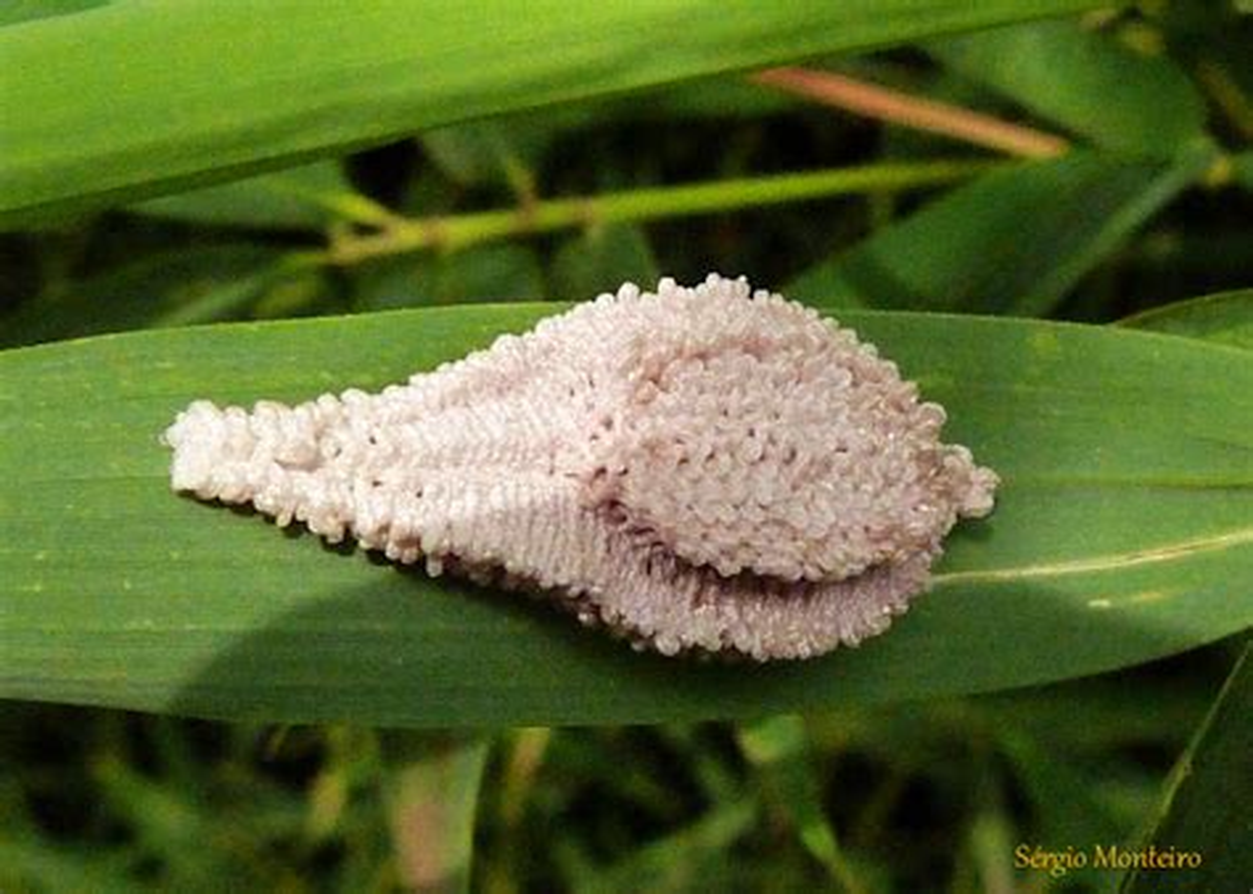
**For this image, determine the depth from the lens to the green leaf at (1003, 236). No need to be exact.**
0.15 m

